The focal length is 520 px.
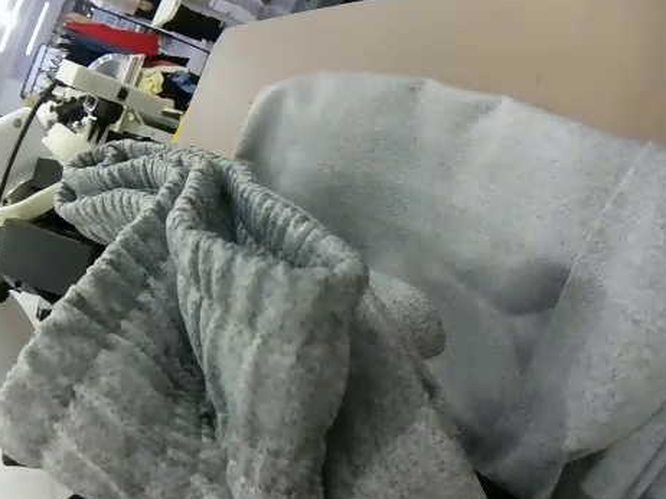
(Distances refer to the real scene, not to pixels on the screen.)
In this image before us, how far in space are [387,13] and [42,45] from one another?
25.100 feet

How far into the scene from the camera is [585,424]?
12.4 centimetres

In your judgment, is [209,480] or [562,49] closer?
[209,480]

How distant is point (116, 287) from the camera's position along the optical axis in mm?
95

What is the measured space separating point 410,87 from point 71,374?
19.2 cm

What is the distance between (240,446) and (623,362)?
0.10 m

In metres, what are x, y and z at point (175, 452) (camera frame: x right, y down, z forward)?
(-0.027, 0.036, 0.084)

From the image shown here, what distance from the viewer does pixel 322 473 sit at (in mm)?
83

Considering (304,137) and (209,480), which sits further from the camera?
(304,137)

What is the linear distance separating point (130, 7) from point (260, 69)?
4.60m

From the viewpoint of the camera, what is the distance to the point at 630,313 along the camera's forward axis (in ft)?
0.40

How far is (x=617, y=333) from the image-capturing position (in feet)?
0.41

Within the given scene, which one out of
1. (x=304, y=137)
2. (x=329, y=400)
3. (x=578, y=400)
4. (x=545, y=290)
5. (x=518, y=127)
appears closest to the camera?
(x=329, y=400)

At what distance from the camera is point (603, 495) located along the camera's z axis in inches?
4.39

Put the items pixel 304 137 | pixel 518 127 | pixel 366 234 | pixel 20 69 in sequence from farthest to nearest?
pixel 20 69, pixel 304 137, pixel 366 234, pixel 518 127

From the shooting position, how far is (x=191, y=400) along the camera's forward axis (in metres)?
0.09

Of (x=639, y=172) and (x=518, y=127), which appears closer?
(x=639, y=172)

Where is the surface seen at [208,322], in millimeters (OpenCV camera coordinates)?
(-22, 13, 90)

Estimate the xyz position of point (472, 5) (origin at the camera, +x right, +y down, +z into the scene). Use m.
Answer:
(0.064, -0.109, 0.212)

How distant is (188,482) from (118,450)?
1.3 centimetres

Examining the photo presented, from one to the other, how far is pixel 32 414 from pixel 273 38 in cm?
42.2

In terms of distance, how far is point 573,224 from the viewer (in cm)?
14.5

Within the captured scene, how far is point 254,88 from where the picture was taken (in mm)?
450
